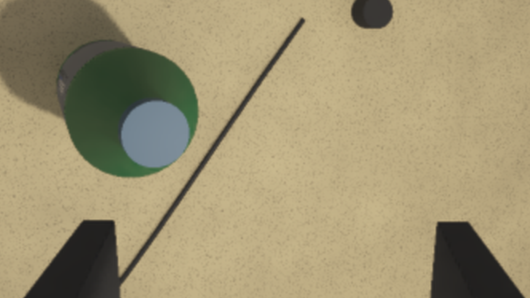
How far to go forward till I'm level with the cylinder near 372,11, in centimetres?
42.8 centimetres
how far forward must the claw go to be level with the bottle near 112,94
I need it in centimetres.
20.1 centimetres
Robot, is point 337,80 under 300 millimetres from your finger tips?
no
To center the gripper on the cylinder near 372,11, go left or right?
right
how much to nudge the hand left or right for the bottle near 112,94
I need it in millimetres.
left by 80 millimetres
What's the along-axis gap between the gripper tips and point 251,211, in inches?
15.2 inches
